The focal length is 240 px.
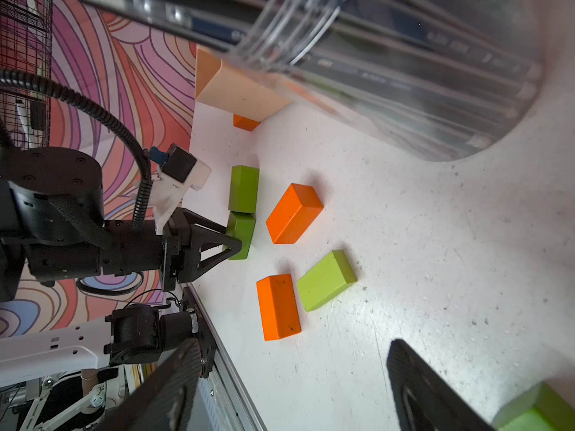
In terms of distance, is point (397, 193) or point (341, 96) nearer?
point (341, 96)

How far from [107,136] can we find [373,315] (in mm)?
684

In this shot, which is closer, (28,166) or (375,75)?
(375,75)

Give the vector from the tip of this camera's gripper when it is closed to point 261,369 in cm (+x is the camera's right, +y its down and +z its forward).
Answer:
(-3.8, 13.8, 22.4)

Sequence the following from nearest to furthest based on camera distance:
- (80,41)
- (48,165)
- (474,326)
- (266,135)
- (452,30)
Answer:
(452,30), (474,326), (48,165), (266,135), (80,41)

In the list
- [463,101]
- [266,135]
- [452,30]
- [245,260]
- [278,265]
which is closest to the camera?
[452,30]

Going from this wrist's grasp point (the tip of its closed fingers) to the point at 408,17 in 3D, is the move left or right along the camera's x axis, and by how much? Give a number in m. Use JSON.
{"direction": "right", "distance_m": 0.032}

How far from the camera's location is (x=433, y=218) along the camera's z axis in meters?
0.161

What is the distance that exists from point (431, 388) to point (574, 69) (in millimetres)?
158

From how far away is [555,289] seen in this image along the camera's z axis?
0.114 m

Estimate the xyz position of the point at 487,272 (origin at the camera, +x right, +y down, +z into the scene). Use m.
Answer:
(0.116, 0.031, 0.136)

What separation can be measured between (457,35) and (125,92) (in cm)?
70.1

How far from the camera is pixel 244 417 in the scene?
1.116ft

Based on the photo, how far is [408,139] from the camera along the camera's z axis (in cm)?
12.5

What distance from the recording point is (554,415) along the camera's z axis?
0.323 feet

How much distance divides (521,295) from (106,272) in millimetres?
346

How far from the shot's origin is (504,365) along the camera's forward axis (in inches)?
5.03

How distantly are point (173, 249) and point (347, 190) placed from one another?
0.628ft

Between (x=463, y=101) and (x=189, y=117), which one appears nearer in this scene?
(x=463, y=101)

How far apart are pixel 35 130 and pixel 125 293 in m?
0.425

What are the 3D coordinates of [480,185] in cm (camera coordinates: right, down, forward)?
(11.6, -1.7, 14.0)

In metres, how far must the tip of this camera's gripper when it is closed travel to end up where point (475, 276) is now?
0.119

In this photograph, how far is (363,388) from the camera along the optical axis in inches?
7.71

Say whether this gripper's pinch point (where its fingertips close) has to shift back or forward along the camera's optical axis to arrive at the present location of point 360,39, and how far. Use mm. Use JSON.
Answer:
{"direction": "back", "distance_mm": 25}

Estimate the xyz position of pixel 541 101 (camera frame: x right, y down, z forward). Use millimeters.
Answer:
(134, -56, 122)

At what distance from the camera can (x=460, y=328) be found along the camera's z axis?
145 mm

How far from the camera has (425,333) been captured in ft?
0.529
